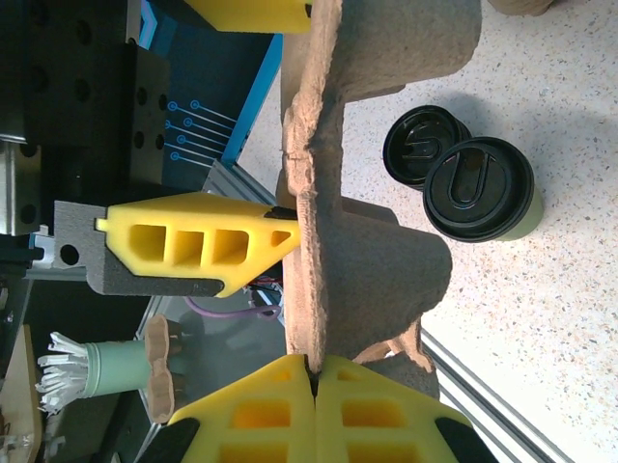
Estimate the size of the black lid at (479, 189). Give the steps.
Actual span ≈ 8.2 cm
Endpoints: (425, 189), (533, 189)
Span in pixels = 533 - 425 = 108 px
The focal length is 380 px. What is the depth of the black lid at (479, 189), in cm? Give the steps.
Depth = focal length × actual span / span in pixels = 380 × 8.2 / 108 = 28.9 cm
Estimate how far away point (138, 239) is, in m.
0.107
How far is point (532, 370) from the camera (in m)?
0.360
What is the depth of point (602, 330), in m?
0.328
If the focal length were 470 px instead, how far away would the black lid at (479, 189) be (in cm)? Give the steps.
Depth = focal length × actual span / span in pixels = 470 × 8.2 / 108 = 35.7 cm
